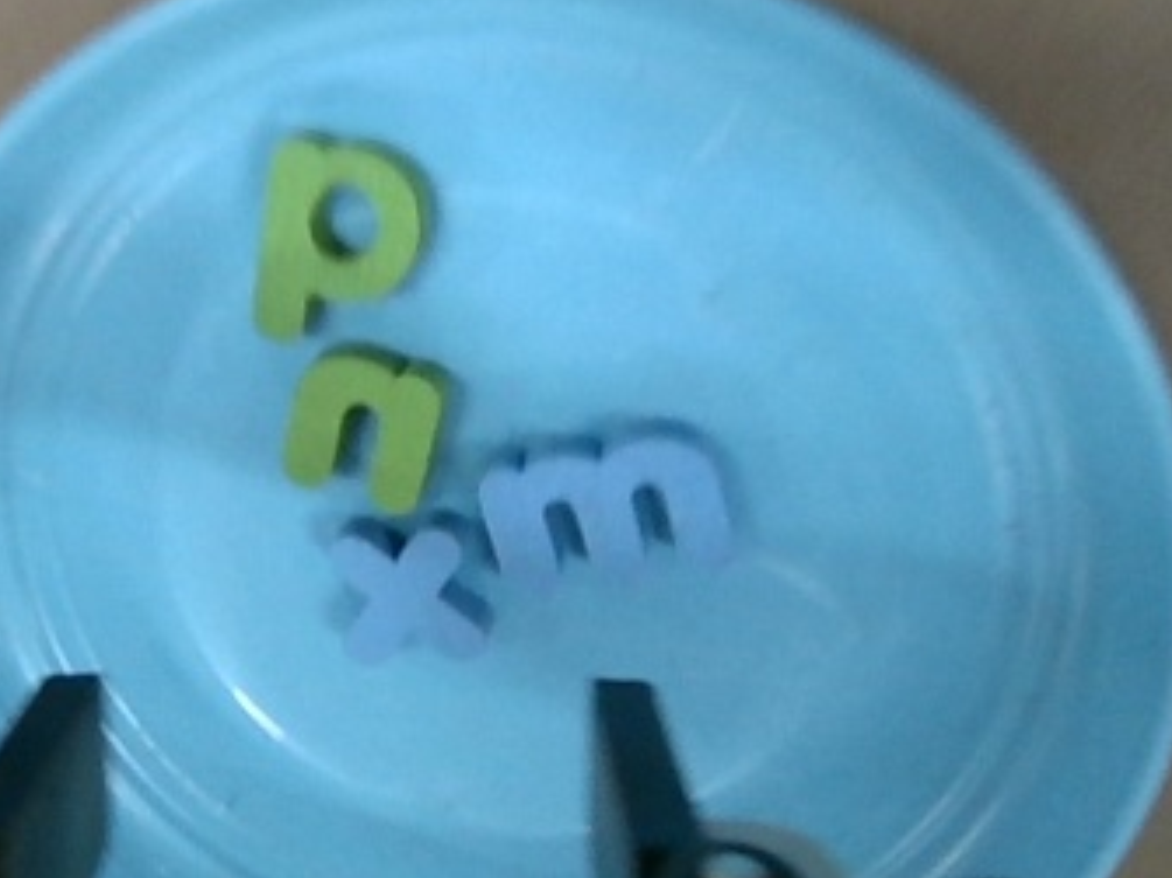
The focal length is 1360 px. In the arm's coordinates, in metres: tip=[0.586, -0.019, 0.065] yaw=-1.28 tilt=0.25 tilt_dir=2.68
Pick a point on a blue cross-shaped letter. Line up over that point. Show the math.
Blue cross-shaped letter: pixel (411, 599)
Where the gripper would land: (427, 563)
Gap right in the image ≈ -0.003 m
Gap up in the image ≈ -0.006 m
Image right, in the arm's axes = (cos(yaw), sin(yaw)) = (cos(-1.28), sin(-1.28)) = (0.287, -0.958)
Image up, in the arm's axes = (-sin(yaw), cos(yaw)) = (0.958, 0.287)
Move = gap right × image right + gap up × image up = -0.003 × (0.287, -0.958) + (-0.006) × (0.958, 0.287) = (-0.007, 0.001) m
New position = tip + move = (0.586, -0.019) + (-0.007, 0.001) = (0.579, -0.018) m
Distance to move = √((-0.007)² + 0.001²) = 0.007 m
Already lined up (within 0.02 m)? 0.007 < 0.02, so yes
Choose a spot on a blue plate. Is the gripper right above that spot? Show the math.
Blue plate: pixel (722, 222)
Where the gripper would land: (427, 563)
Gap right in the image ≈ 0.045 m
Gap up in the image ≈ 0.057 m
Image right, in the arm's axes = (cos(yaw), sin(yaw)) = (cos(-1.28), sin(-1.28)) = (0.287, -0.958)
Image up, in the arm's axes = (-sin(yaw), cos(yaw)) = (0.958, 0.287)
Move = gap right × image right + gap up × image up = 0.045 × (0.287, -0.958) + 0.057 × (0.958, 0.287) = (0.068, -0.027) m
New position = tip + move = (0.586, -0.019) + (0.068, -0.027) = (0.654, -0.046) m
Distance to move = √(0.068² + (-0.027)²) = 0.073 m
Lined up (within 0.02 m)? 0.073 ≥ 0.02, so no
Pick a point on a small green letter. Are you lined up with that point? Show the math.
Small green letter: pixel (313, 264)
Where the gripper would land: (427, 563)
Gap right in the image ≈ -0.016 m
Gap up in the image ≈ 0.051 m
Image right, in the arm's axes = (cos(yaw), sin(yaw)) = (cos(-1.28), sin(-1.28)) = (0.287, -0.958)
Image up, in the arm's axes = (-sin(yaw), cos(yaw)) = (0.958, 0.287)
Move = gap right × image right + gap up × image up = -0.016 × (0.287, -0.958) + 0.051 × (0.958, 0.287) = (0.044, 0.030) m
New position = tip + move = (0.586, -0.019) + (0.044, 0.030) = (0.630, 0.011) m
Distance to move = √(0.044² + 0.030²) = 0.053 m
Lined up (within 0.02 m)? 0.053 ≥ 0.02, so no
